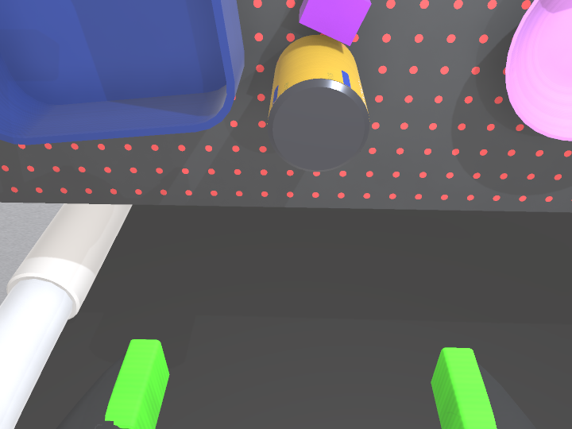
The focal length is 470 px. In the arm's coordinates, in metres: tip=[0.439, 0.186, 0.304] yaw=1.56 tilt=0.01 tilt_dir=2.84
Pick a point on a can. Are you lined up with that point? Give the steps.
Can: at (317, 106)
Spot straight below the gripper: (303, 35)
Gap right in the image ≈ 0.010 m
Gap up in the image ≈ -0.016 m
Image right, in the arm's axes = (cos(yaw), sin(yaw)) = (cos(1.56), sin(1.56)) = (0.011, 1.000)
Image up, in the arm's axes = (-sin(yaw), cos(yaw)) = (-1.000, 0.011)
Move = gap right · image right + gap up · image up = 0.010 · (0.011, 1.000) + (-0.016) · (-1.000, 0.011) = (0.016, 0.010) m
Target = tip + move = (0.439, 0.186) + (0.016, 0.010) = (0.455, 0.196) m
Distance to move = √(0.016² + 0.010²) = 0.019 m
Lined up (within 0.02 m)? 0.019 < 0.02, so yes
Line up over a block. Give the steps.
Block: at (334, 17)
Spot straight below the gripper: (303, 35)
Gap right in the image ≈ 0.024 m
Gap up in the image ≈ 0.024 m
Image right, in the arm's axes = (cos(yaw), sin(yaw)) = (cos(1.56), sin(1.56)) = (0.011, 1.000)
Image up, in the arm's axes = (-sin(yaw), cos(yaw)) = (-1.000, 0.011)
Move = gap right · image right + gap up · image up = 0.024 · (0.011, 1.000) + 0.024 · (-1.000, 0.011) = (-0.024, 0.024) m
Target = tip + move = (0.439, 0.186) + (-0.024, 0.024) = (0.415, 0.210) m
Distance to move = √((-0.024)² + 0.024²) = 0.034 m
Lined up to begin with (within 0.02 m)? 0.034 ≥ 0.02, so no
